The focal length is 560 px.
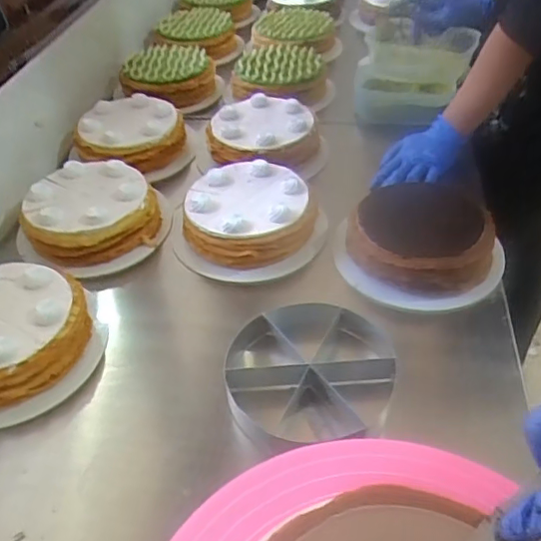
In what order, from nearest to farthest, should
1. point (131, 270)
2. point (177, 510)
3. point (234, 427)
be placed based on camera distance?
point (177, 510) < point (234, 427) < point (131, 270)

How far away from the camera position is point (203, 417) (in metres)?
0.571

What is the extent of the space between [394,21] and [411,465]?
96.8cm

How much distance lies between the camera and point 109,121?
91.6 centimetres

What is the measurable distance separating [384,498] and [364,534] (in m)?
0.024

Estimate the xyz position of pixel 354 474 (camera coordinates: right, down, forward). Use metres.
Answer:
(0.056, 0.136, 0.371)

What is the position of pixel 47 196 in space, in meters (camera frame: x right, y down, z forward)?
(-0.302, -0.101, 0.754)

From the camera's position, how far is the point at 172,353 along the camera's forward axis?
639 mm

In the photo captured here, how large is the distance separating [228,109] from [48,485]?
0.625m

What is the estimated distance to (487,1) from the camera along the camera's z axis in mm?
1002

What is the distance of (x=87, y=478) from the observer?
1.709ft

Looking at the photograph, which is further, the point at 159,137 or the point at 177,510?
the point at 159,137

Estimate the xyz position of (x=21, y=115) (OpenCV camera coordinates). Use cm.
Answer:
(-38.7, -24.1, 86.6)

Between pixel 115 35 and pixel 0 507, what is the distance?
1079 mm

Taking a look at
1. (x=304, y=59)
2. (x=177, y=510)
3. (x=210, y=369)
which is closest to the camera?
(x=177, y=510)

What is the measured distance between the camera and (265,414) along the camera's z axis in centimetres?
57.4

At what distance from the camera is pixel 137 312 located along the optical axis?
2.234ft

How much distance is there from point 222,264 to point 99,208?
0.589 feet

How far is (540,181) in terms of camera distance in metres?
0.948

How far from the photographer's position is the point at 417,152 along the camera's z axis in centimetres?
86.7

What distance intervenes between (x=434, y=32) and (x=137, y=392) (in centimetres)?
86.4

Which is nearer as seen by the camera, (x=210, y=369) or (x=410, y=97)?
(x=210, y=369)

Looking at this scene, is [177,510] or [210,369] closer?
[177,510]
